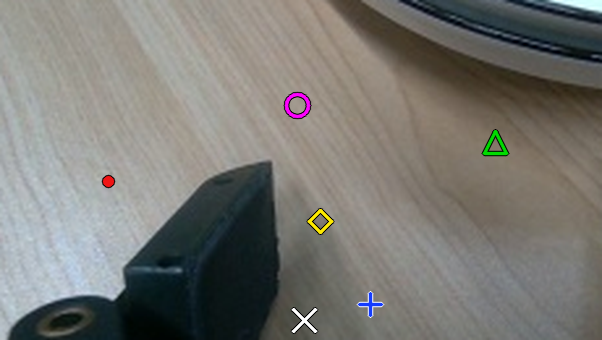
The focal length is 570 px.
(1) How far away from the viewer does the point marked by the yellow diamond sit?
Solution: Estimated at 11.2 centimetres.
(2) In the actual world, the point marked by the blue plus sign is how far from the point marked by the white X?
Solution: About 1.2 centimetres apart.
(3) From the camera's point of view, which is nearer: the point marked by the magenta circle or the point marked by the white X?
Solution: That would be the point marked by the white X.
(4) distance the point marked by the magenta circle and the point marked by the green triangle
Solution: 4.4 centimetres
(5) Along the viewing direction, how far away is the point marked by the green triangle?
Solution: Approximately 11.5 centimetres.
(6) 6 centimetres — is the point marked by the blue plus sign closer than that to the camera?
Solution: no
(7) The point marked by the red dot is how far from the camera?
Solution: Around 12.4 centimetres.
